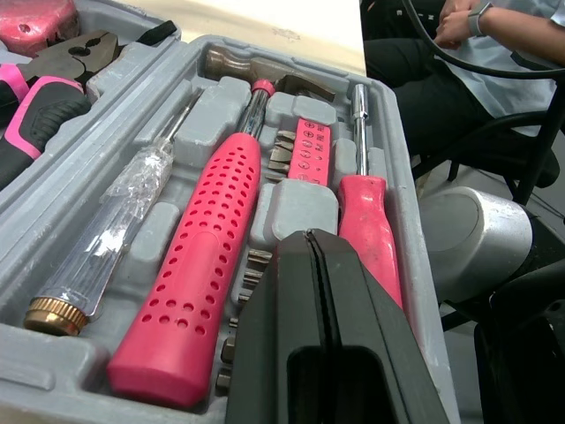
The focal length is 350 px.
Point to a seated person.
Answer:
(477, 52)

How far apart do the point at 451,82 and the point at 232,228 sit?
0.902 metres

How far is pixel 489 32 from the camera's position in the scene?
0.751 meters

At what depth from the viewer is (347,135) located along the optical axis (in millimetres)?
171

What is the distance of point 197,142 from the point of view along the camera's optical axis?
5.18 inches

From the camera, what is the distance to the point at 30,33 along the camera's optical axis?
150mm

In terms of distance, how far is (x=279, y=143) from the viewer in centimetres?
15.0

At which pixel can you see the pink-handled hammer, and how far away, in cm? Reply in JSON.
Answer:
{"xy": [190, 264], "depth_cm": 9.3}

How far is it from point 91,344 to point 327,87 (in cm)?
16.2

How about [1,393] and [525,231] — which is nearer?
[1,393]

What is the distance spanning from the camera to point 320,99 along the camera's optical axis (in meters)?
0.185

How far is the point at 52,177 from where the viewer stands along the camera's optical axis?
10.2 centimetres

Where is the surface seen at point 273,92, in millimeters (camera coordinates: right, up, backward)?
(-5, 60, -174)

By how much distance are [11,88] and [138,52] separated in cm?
5.3

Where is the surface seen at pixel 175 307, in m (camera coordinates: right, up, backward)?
(-0.026, -0.024, -0.084)

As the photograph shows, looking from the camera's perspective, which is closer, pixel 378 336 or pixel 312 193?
pixel 378 336

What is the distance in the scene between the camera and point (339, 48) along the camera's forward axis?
27.2 centimetres

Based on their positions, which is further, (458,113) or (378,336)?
(458,113)

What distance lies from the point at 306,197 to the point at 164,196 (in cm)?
5.0

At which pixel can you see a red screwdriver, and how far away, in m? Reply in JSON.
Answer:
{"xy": [371, 222], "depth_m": 0.116}
